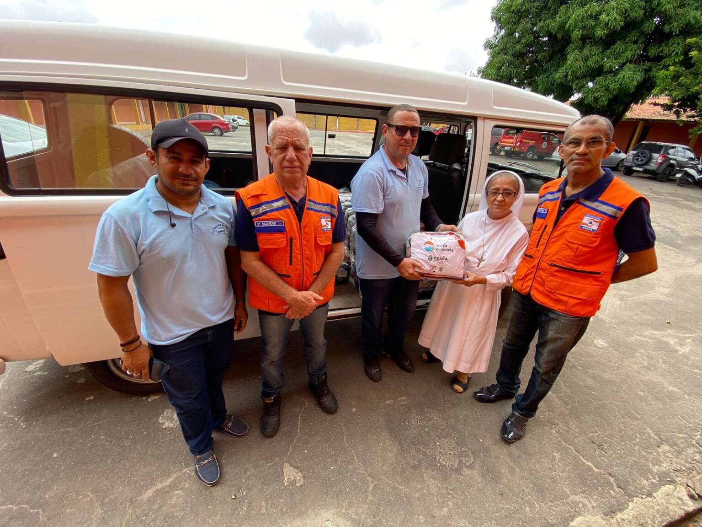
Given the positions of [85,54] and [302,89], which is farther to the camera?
[302,89]

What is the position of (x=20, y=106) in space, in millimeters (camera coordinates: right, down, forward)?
(-1598, -760, 1546)

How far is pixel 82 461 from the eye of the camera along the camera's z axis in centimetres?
192

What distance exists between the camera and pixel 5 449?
6.46 feet

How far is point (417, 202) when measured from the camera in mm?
2330

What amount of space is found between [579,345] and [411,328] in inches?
69.6

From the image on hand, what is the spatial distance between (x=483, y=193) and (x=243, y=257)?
1648mm

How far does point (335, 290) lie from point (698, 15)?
14986 mm

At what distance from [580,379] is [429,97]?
277cm

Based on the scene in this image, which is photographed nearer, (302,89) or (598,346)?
(302,89)

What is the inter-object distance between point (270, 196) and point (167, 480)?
1.74 meters

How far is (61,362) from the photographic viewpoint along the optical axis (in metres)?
1.96

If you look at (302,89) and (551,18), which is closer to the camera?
(302,89)

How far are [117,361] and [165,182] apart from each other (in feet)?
5.20

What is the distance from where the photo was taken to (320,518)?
1.71 m

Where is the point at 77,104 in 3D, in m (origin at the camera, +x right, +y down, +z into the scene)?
(-1.40, -0.81, 1.63)

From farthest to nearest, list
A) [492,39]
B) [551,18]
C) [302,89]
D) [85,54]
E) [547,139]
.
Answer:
[492,39] > [551,18] > [547,139] > [302,89] > [85,54]

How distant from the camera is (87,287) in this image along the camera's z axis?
1.83m

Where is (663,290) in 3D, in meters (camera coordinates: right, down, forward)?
(4.68, 0.40, 4.78)

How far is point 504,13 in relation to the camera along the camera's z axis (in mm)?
13469

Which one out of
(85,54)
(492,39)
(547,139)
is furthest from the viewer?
(492,39)

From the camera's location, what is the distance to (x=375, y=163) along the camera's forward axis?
212 centimetres

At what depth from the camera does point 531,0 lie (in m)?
12.7
